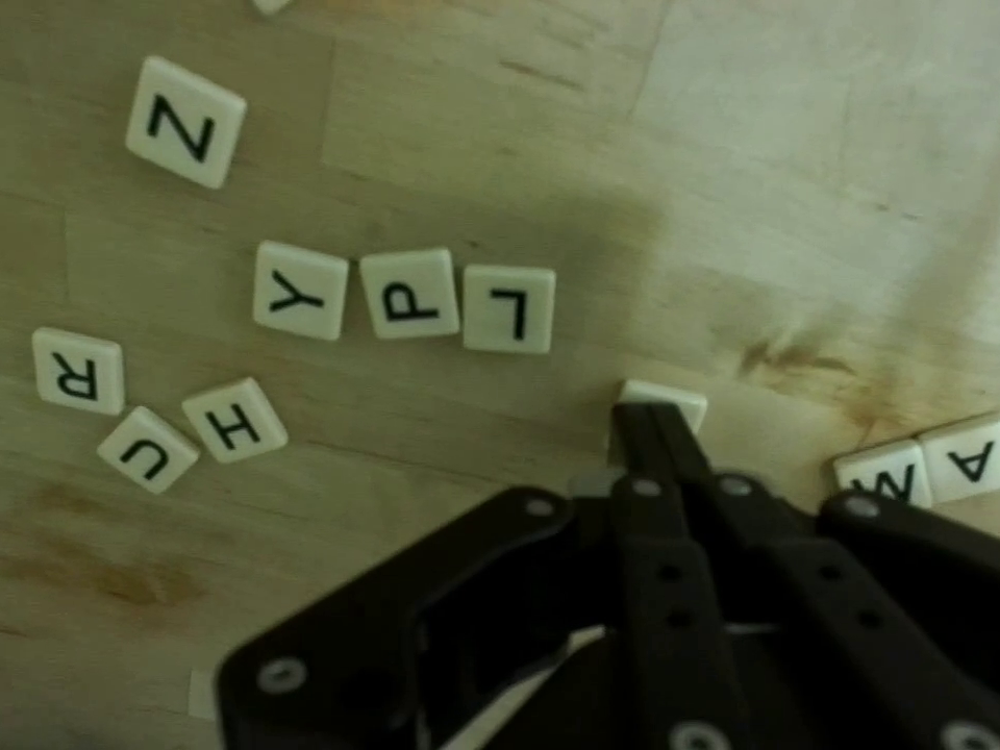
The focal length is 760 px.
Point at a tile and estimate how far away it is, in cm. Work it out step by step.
Pixel: (185, 121)
Edges: (135, 101), (235, 144)
Size in pixels = sqrt((235 - 135)^2 + (144 - 101)^2) = 109 px
True size: about 2.0 cm
Distance from the camera = focal length * true size / size in pixels = 760 * 2.0 / 109 = 13.9 cm
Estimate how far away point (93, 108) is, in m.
0.148
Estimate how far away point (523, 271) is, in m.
0.157
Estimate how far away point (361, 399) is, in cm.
17.8
